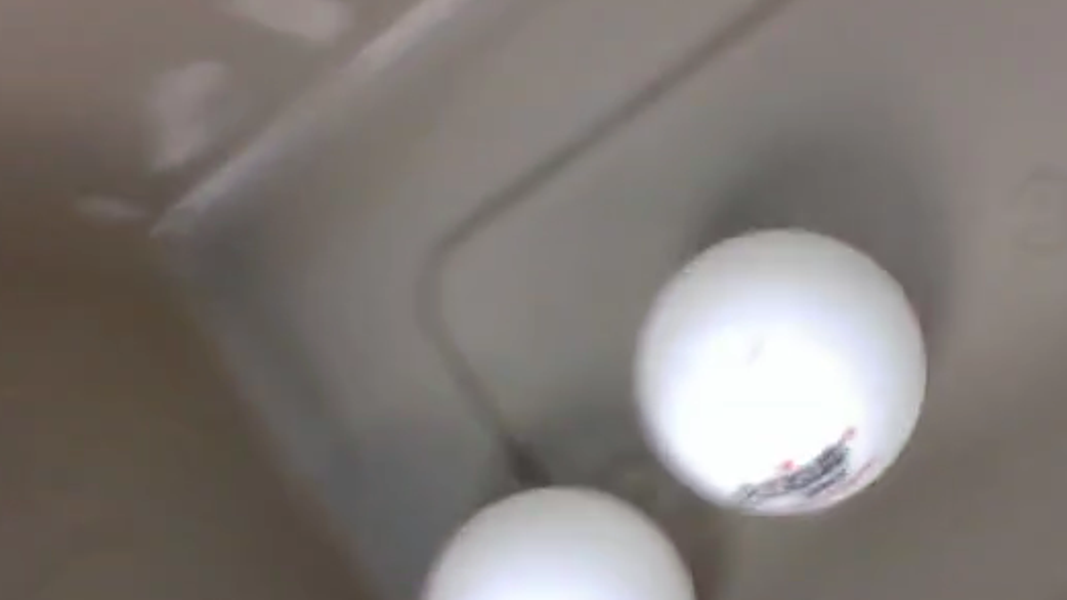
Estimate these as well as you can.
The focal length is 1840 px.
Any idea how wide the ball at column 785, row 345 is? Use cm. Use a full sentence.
The ball at column 785, row 345 is approximately 3.8 centimetres in width.
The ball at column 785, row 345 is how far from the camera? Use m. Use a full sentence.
The ball at column 785, row 345 lies at roughly 0.240 metres from the camera.
